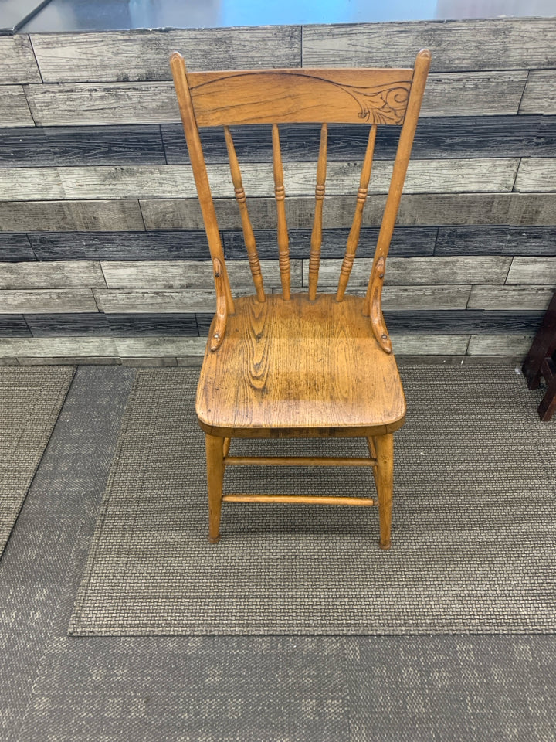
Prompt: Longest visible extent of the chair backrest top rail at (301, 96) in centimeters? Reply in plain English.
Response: close to 36.0 cm

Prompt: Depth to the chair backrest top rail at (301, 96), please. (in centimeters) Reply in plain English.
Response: Close to 108.1 cm.

